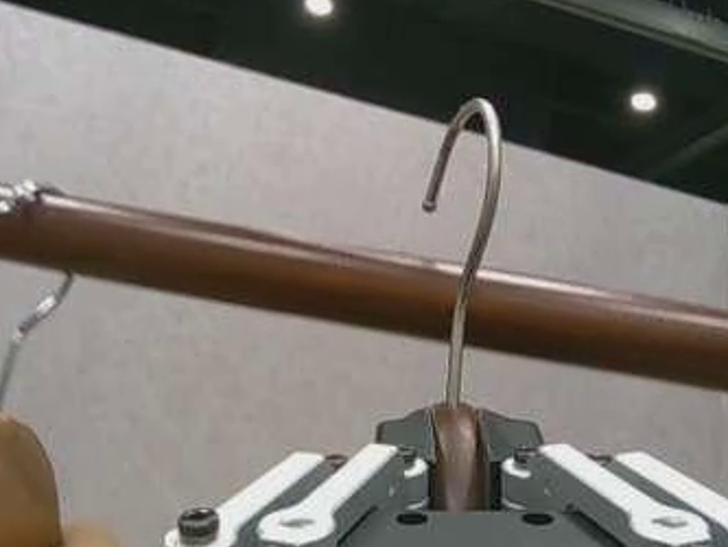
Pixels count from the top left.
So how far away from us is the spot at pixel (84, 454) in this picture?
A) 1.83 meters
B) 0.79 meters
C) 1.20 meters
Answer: A
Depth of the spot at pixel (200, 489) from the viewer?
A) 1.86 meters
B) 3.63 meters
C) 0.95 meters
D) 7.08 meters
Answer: A
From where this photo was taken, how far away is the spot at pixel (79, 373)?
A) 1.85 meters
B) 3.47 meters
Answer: A
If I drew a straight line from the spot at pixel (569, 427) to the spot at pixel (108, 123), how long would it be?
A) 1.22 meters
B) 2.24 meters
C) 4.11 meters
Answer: A
